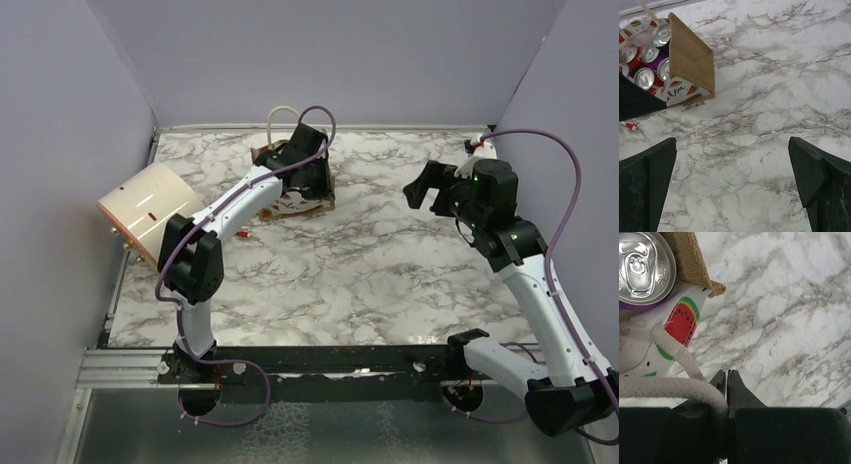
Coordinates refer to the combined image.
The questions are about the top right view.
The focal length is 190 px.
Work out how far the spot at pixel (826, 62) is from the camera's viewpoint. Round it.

40 cm

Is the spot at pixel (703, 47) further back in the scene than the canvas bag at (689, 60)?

yes

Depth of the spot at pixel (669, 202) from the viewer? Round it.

47 cm

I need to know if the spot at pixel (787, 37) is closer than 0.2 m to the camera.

no

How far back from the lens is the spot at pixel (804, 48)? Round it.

43 cm

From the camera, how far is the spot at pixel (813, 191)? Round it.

10 cm

